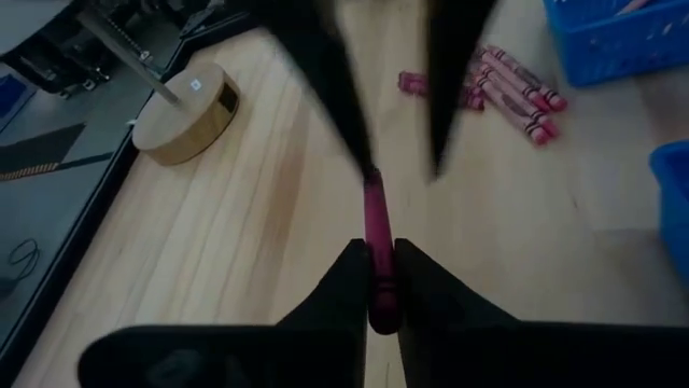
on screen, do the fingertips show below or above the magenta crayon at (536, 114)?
Below.
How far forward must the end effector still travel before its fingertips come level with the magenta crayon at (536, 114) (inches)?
5.7in.
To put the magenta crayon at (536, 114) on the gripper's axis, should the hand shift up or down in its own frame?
Up.
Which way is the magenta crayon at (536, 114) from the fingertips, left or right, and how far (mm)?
Right 118mm.
